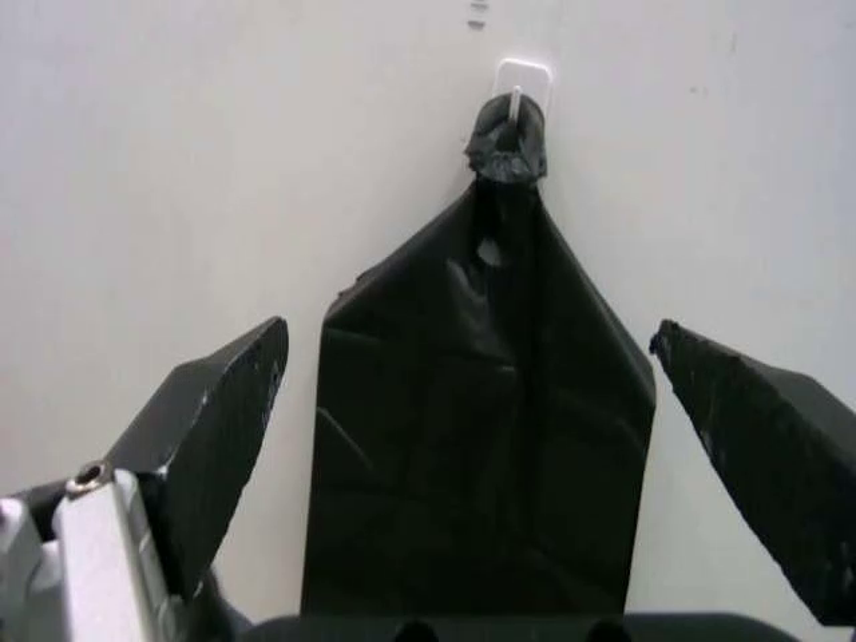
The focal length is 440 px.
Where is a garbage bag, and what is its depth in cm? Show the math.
Position in the image: (486, 388)
Edges: (321, 348), (650, 372)
Apparent size = sqrt((650 - 321)^2 + (372 - 348)^2) = 330 px
Actual size: about 28.6 cm
Depth = focal length * actual size / apparent size = 440 * 28.6 / 330 = 38.1 cm
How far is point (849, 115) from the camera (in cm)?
32.9
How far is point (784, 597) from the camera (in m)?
0.37
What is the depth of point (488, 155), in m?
0.36
